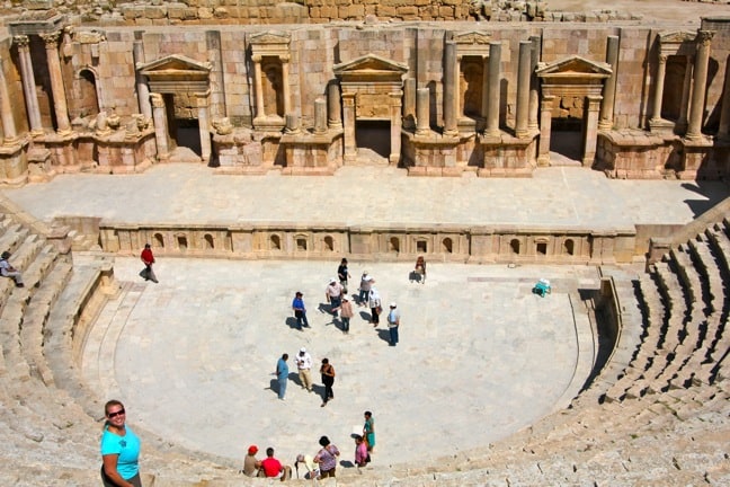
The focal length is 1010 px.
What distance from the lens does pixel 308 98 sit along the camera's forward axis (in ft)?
107

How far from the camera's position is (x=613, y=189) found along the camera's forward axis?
29.5 meters

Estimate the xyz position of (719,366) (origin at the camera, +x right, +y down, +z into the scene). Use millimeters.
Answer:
(6204, 2160, 17641)

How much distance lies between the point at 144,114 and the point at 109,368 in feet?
42.3

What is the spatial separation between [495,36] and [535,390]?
1440 centimetres

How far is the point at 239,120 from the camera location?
1287 inches

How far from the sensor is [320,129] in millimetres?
31234

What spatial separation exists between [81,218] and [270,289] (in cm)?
618

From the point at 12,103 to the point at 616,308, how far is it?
19.7 meters

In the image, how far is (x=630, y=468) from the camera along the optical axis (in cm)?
1330

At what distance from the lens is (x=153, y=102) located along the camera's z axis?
32.1 m

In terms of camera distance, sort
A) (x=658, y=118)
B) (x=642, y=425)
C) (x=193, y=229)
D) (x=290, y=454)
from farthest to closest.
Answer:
1. (x=658, y=118)
2. (x=193, y=229)
3. (x=290, y=454)
4. (x=642, y=425)

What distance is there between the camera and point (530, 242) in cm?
2589

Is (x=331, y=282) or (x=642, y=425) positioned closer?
(x=642, y=425)

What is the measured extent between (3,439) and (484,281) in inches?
524

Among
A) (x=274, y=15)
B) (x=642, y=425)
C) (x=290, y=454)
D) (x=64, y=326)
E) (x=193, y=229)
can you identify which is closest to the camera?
(x=642, y=425)

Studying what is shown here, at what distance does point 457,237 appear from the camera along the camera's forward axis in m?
26.0

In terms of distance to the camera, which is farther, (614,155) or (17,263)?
(614,155)

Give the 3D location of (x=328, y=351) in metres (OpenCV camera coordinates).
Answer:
(-0.81, 2.37, 22.19)

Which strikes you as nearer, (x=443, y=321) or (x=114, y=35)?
(x=443, y=321)

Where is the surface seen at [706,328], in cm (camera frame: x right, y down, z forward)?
(672, 167, 1981)

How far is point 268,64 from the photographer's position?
3216 cm

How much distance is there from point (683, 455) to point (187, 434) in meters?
9.65
